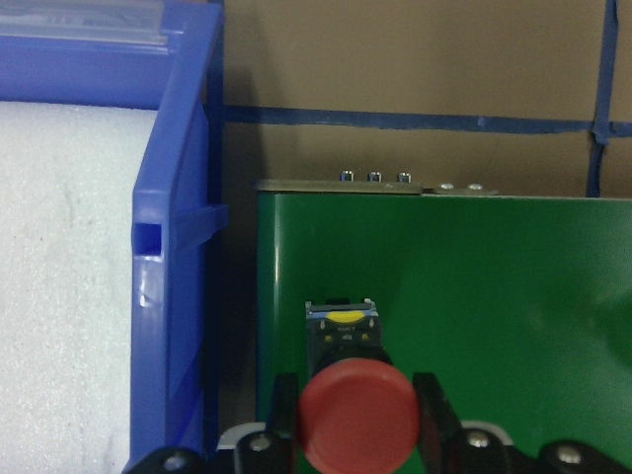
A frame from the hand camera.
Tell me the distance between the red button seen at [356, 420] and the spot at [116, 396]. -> ~183 mm.
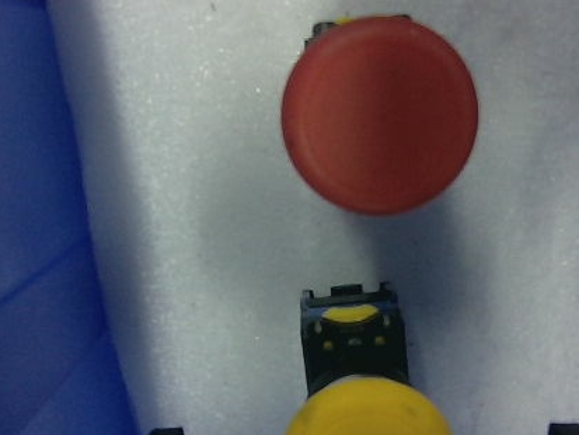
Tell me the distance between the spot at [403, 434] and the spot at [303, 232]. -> ~84 mm.
